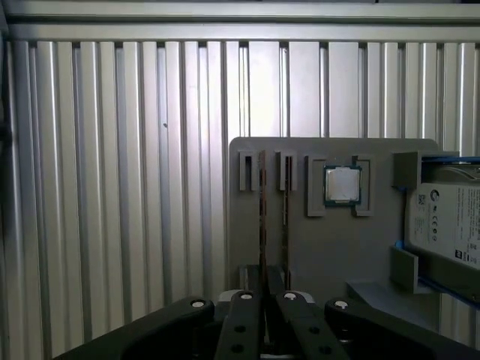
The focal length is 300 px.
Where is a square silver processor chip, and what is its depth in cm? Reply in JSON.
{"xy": [342, 179], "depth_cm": 27.4}
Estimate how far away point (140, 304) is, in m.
0.289
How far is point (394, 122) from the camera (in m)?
0.291
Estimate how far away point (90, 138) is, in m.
0.281
